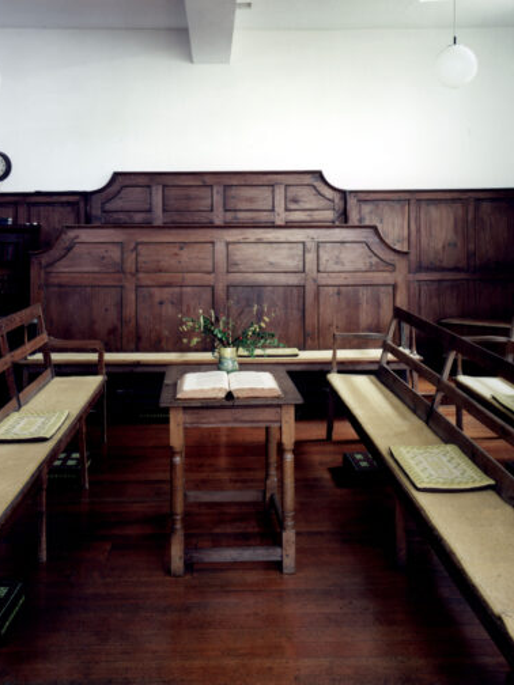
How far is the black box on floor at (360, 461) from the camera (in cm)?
391.6
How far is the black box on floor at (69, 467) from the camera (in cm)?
381.2
